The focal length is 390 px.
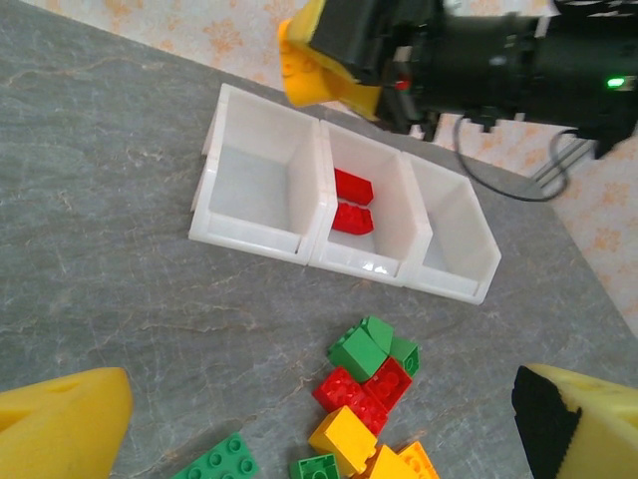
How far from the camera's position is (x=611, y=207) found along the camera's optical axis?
79.9cm

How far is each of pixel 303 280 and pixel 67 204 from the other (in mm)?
236

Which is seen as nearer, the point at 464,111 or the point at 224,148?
the point at 464,111

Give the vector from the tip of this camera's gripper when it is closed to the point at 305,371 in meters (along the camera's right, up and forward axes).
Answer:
(-0.009, -0.086, 0.268)

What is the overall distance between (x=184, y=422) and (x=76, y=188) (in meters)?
0.237

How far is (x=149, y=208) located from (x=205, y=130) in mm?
151

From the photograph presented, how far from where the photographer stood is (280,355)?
1.183ft

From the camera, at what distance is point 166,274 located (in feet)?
1.169

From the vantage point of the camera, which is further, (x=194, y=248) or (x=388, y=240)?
(x=388, y=240)

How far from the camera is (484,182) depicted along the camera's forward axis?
2.572 feet

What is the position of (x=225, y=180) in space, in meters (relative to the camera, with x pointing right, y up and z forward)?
(-0.102, 0.070, 0.455)

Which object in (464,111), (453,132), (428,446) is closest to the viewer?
(464,111)

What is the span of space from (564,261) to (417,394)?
49.9 cm

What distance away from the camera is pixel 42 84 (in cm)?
42.0

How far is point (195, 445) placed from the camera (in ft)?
0.944

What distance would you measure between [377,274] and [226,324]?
172 mm

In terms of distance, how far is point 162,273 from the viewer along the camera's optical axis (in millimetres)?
355

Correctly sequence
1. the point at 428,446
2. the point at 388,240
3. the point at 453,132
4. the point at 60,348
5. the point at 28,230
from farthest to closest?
the point at 453,132
the point at 388,240
the point at 428,446
the point at 28,230
the point at 60,348

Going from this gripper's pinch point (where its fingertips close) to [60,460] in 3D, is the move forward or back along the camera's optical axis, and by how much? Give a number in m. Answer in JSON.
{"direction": "back", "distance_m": 0.022}

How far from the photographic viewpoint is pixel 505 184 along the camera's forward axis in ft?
2.696

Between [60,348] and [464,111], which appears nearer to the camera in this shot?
[464,111]

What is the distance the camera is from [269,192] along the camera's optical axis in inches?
18.73

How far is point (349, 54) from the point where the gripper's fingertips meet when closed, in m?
0.204

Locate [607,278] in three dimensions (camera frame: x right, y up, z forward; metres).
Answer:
(0.591, -0.077, 0.782)

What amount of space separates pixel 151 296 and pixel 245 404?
0.122m

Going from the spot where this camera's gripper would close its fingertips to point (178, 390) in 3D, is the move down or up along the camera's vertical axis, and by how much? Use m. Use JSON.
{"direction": "down", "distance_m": 0.082}

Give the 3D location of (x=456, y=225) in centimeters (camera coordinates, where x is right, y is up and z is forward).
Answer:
(20.1, 2.2, 55.5)
